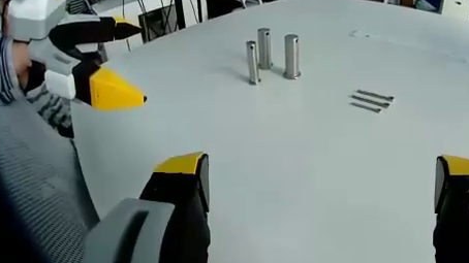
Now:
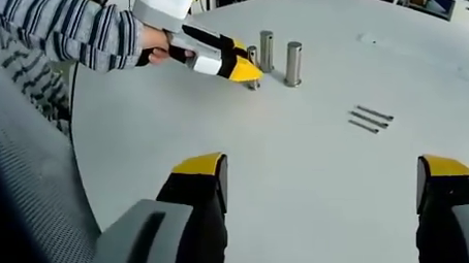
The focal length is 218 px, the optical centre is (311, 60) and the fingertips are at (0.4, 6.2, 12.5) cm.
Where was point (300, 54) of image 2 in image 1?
[297, 46]
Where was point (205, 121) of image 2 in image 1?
[209, 116]
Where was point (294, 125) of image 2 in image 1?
[297, 111]
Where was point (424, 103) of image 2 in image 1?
[422, 85]
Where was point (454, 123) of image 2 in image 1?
[454, 101]
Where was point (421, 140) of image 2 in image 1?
[425, 120]
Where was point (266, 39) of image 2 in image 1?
[263, 36]
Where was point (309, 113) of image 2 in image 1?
[311, 100]
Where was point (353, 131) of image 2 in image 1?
[355, 113]
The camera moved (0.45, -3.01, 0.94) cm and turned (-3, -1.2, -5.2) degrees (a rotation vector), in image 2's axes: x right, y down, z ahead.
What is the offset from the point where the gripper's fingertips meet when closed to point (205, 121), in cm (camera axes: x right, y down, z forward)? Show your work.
Match in image 1: (209, 116)
Lens distortion: too large to triangulate
Depth by eye ~ 23.1 cm
Right of the camera ~ -12.7 cm
Down from the camera ~ 7.3 cm
From the fingertips = (right, down, depth) - fingertips = (-12.7, 7.3, 23.1) - (0.4, 6.2, 12.5) = (-13.1, 1.1, 10.6) cm
If I closed now, would that point be between the fingertips? no
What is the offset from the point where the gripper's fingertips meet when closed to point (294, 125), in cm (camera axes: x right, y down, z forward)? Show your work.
Match in image 1: (297, 111)
Lens distortion: small
With the camera's turn undone = (297, 111) rotated by (3, 1.2, 5.2) degrees = (298, 98)
Parallax in y = 98 - 125 = -27 px
Pixels from centre = 98 - 60 = 38 px
Depth = (focal length * move down - pixels from centre * move ahead) / parallax = (218 * (-3.01) - 38 * 0.94) / (-27) = (-656.18 - 35.72) / (-27) = -691.9 / (-27) = 25.6 cm
Right of the camera ~ -2.0 cm
Down from the camera ~ 7.9 cm
From the fingertips = (right, down, depth) - fingertips = (-2.0, 7.9, 25.6) - (0.4, 6.2, 12.5) = (-2.4, 1.7, 13.1) cm
If I closed now, would that point be between the fingertips? no
